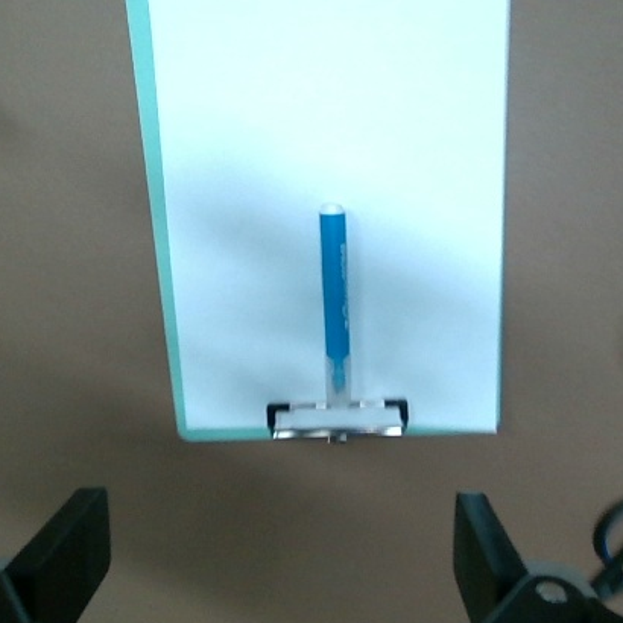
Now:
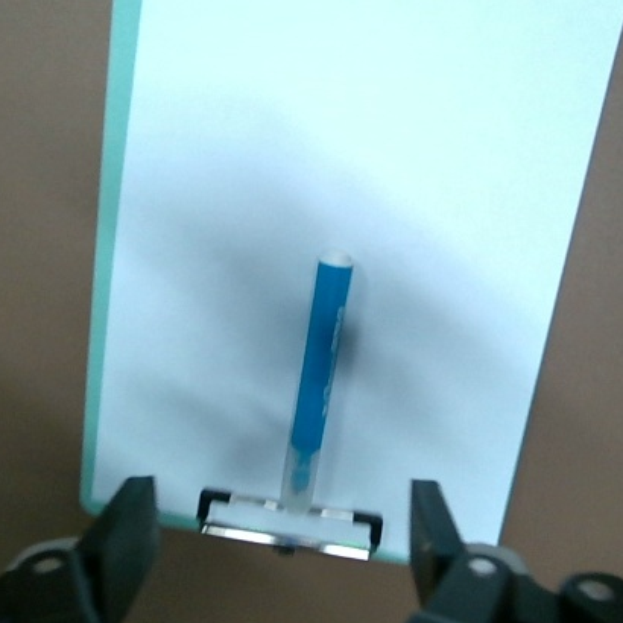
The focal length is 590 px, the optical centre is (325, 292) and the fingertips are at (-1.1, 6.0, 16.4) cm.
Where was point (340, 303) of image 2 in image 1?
[341, 242]
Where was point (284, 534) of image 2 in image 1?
[335, 426]
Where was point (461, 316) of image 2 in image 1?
[433, 235]
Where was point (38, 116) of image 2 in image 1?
[94, 150]
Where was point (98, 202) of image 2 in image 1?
[149, 203]
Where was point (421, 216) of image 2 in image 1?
[388, 165]
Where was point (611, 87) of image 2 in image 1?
[511, 39]
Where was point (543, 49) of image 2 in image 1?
[453, 22]
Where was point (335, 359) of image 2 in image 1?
[346, 284]
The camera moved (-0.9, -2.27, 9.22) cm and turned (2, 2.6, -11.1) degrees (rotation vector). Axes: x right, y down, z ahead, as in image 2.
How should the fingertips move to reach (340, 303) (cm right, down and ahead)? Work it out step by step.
Same point in image 1: (341, 242)
Lens distortion: small
Corrected for the turn = (341, 242) rotated by (-2, -2.6, 11.1) degrees = (322, 264)
Parallax in y = 264 - 303 = -39 px
Pixels from centre = 264 - 292 = -28 px
Depth = (focal length * move down - pixels from centre * move ahead) / parallax = (590 * (-2.27) - (-28) * 9.22) / (-39) = (-1339.3 - (-258.16)) / (-39) = -1081.14 / (-39) = 27.7 cm
Right of the camera = (x - centre x) * depth / focal length = (340 - 325) * 27.7 / 590 = 0.7 cm
Down from the camera = (y - centre y) * depth / focal length = (303 - 292) * 27.7 / 590 = 0.5 cm
From the fingertips = (right, down, depth) - fingertips = (0.7, 0.5, 27.7) - (-1.1, 6.0, 16.4) = (1.8, -5.5, 11.3) cm
If I closed now, would that point be between the fingertips? no
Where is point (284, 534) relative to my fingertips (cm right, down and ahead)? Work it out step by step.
Same point in image 1: (335, 426)
Lens distortion: small
Corrected for the turn = (335, 426) rotated by (-2, -2.6, 11.1) degrees = (280, 445)
Parallax in y = 445 - 534 = -89 px
Pixels from centre = 445 - 292 = 153 px
Depth = (focal length * move down - pixels from centre * move ahead) / parallax = (590 * (-2.27) - 153 * 9.22) / (-89) = (-1339.3 - 1410.66) / (-89) = -2749.96 / (-89) = 30.9 cm
Right of the camera = (x - centre x) * depth / focal length = (284 - 325) * 30.9 / 590 = -2.1 cm
Down from the camera = (y - centre y) * depth / focal length = (534 - 292) * 30.9 / 590 = 12.7 cm
From the fingertips = (right, down, depth) - fingertips = (-2.1, 12.7, 30.9) - (-1.1, 6.0, 16.4) = (-1.0, 6.7, 14.5) cm
If I closed now, would that point be between the fingertips? no
